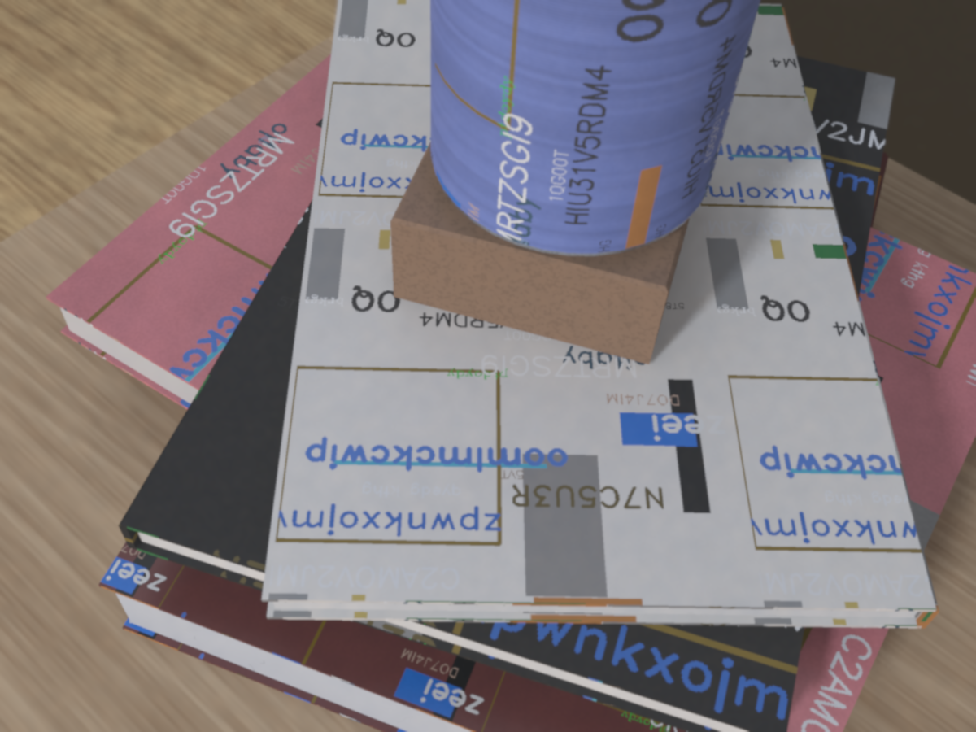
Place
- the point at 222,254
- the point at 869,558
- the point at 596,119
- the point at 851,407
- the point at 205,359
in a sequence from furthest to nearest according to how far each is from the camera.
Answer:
the point at 222,254
the point at 205,359
the point at 851,407
the point at 869,558
the point at 596,119

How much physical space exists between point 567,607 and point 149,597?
0.102m

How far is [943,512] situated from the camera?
1.044ft

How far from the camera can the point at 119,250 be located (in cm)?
30.9

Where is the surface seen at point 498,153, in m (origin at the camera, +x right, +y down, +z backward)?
(0.002, -0.043, -0.226)

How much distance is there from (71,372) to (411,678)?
15.0cm

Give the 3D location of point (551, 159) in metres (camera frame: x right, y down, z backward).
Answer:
(0.013, -0.041, -0.221)

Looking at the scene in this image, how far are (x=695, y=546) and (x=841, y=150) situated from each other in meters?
0.148

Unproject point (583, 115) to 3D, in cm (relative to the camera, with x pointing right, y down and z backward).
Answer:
(1.8, -4.7, -21.1)

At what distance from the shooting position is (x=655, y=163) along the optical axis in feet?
0.736

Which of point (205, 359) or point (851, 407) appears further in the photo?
point (205, 359)

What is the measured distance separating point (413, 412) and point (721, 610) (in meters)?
0.080

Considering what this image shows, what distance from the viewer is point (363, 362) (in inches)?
10.37

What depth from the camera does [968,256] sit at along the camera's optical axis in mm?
378

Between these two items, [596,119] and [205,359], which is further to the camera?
[205,359]

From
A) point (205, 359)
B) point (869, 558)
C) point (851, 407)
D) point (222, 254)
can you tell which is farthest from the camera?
point (222, 254)

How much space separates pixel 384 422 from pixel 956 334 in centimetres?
16.0

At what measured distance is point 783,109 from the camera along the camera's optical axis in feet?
1.060

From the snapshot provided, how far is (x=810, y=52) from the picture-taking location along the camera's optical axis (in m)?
0.589

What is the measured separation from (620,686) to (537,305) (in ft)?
0.287

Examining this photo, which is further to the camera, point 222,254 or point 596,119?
point 222,254

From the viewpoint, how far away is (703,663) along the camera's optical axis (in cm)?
23.3

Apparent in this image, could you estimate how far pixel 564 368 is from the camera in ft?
0.869
